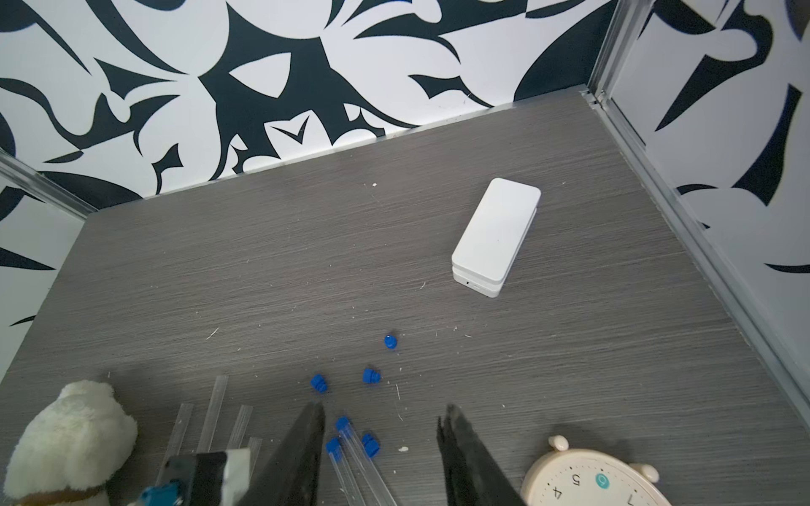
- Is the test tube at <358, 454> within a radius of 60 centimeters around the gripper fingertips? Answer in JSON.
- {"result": true}
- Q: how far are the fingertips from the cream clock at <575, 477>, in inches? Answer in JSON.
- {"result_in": 11}
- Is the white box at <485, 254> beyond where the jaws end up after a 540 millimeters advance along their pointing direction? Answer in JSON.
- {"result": false}
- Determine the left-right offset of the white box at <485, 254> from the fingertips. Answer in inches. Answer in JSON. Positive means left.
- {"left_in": -5}
